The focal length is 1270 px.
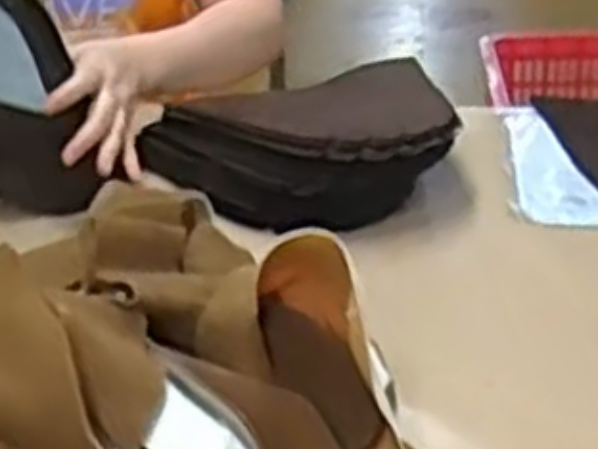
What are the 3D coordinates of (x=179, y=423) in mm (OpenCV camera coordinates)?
(-58, 95, 620)

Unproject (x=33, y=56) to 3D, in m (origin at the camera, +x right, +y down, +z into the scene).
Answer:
(-0.203, -0.128, 0.967)

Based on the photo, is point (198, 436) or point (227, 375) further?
point (227, 375)

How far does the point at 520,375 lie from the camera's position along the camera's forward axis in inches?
32.94

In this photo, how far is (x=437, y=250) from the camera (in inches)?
37.23

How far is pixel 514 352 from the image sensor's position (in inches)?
33.62

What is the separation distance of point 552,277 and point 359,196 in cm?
16.4

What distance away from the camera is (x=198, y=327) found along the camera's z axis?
29.16 inches

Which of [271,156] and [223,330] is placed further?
[271,156]

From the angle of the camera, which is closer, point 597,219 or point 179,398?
point 179,398

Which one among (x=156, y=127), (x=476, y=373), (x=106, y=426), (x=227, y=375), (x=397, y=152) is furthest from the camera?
(x=156, y=127)

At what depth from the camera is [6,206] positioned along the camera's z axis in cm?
102.1

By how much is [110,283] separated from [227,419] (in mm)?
121

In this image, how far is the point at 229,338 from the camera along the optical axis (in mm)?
738

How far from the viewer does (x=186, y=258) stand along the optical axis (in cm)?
79.0

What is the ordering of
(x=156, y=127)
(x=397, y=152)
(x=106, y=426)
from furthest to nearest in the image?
(x=156, y=127) → (x=397, y=152) → (x=106, y=426)

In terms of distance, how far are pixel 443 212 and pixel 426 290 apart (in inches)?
4.91

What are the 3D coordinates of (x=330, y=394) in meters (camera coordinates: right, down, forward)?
(0.019, 0.099, 0.750)

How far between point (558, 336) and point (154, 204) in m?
0.295

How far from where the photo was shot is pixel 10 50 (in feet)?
3.188

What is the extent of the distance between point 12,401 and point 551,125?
67.3cm

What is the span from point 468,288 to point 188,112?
0.948ft

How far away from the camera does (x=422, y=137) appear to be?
96.1cm
